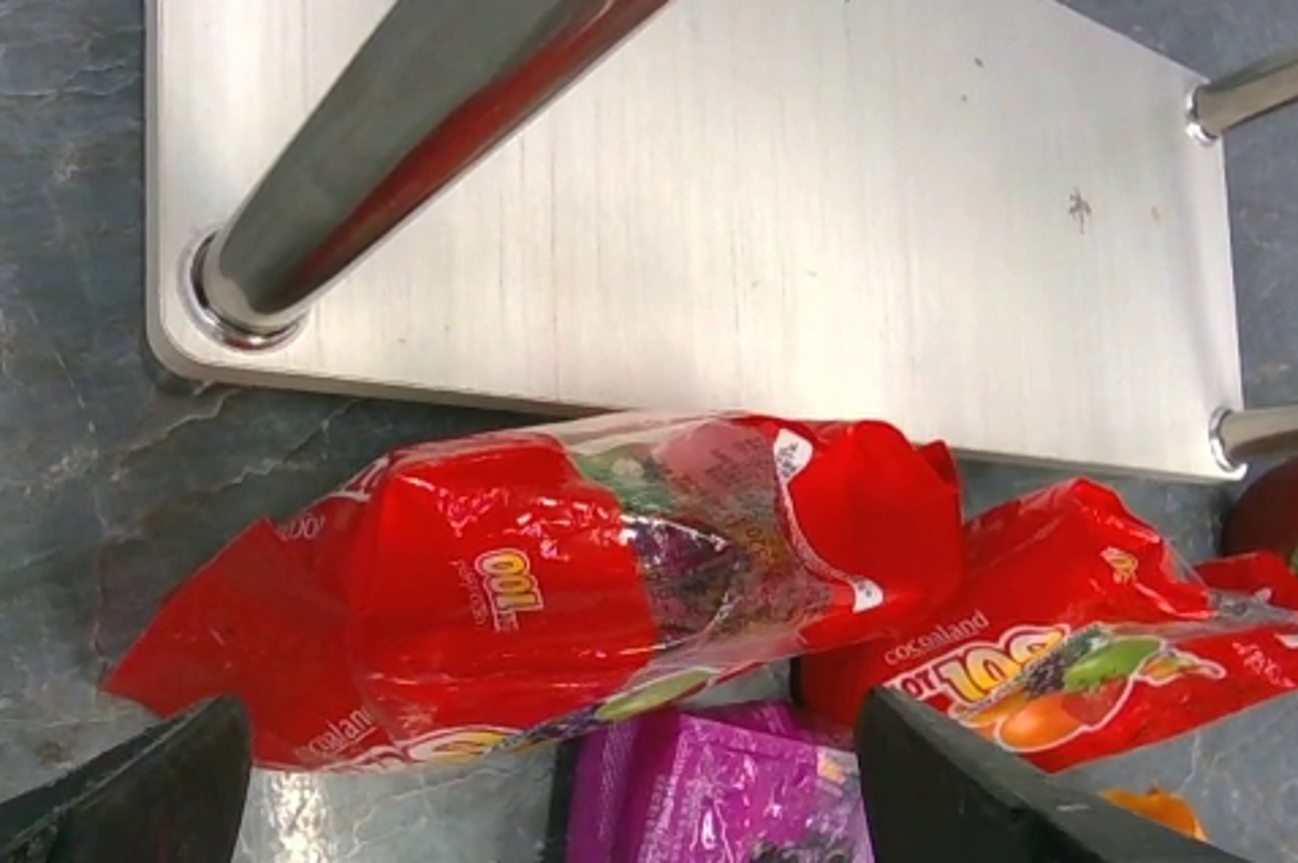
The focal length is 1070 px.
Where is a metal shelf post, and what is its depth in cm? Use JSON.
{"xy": [414, 109], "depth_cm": 15.9}
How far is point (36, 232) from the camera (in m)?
0.284
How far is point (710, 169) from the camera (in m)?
0.332
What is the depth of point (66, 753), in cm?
28.0
